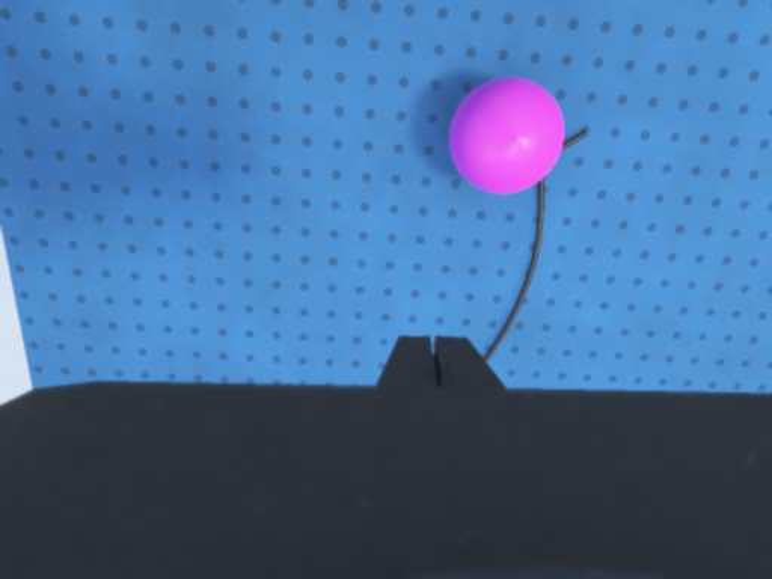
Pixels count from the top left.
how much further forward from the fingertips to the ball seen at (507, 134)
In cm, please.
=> 14.2
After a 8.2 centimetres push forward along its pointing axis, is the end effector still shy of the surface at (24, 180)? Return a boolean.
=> True
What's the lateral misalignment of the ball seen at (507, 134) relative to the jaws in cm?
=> right: 4.5
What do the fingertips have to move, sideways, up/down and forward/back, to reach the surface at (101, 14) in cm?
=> left: 17.2, up: 9.7, forward: 19.8
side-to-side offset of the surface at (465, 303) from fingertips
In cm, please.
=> right: 3.9
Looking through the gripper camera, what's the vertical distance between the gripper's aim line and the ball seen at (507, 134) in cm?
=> up: 3.8
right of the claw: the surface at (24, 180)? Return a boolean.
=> False
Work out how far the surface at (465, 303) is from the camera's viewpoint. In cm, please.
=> 32.7
